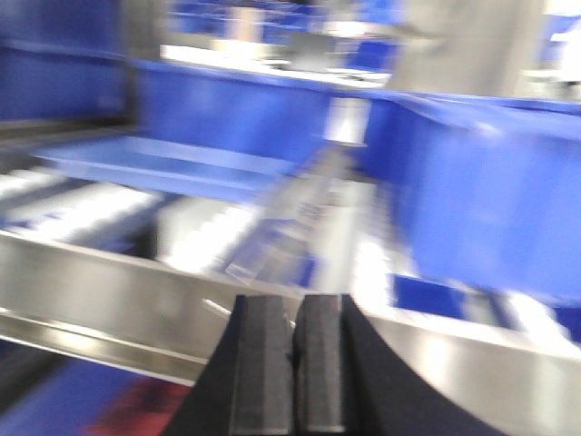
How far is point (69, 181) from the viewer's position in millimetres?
655

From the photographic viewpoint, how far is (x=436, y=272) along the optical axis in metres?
0.464

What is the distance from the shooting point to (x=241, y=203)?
2.026ft

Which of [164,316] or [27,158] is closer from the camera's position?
[164,316]

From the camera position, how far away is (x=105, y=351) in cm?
36.4

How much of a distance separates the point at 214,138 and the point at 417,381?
0.810 metres

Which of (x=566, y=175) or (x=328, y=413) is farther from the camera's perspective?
(x=566, y=175)

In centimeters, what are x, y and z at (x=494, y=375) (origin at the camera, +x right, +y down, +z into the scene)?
(13.6, 11.5, 30.3)

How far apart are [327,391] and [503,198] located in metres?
0.402

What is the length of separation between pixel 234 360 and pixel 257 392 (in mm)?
10

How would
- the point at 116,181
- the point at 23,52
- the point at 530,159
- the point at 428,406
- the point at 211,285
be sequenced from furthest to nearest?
the point at 23,52, the point at 116,181, the point at 530,159, the point at 211,285, the point at 428,406

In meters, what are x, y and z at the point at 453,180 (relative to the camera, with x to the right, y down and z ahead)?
(0.157, -0.022, 0.434)

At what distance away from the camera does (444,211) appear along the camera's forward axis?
44.5 cm

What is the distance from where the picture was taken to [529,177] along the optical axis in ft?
1.389

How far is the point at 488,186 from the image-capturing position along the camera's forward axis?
430 millimetres

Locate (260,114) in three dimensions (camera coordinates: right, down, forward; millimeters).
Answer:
(-55, -163, 831)

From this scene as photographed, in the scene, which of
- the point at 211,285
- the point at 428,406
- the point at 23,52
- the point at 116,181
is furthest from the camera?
the point at 23,52

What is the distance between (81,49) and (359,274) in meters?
0.732

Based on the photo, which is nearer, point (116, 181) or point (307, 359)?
point (307, 359)

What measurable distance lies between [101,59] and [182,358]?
0.727m

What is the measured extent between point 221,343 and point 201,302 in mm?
254

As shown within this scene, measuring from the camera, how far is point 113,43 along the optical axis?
2.970 ft

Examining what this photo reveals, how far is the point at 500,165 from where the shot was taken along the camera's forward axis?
1.389 ft
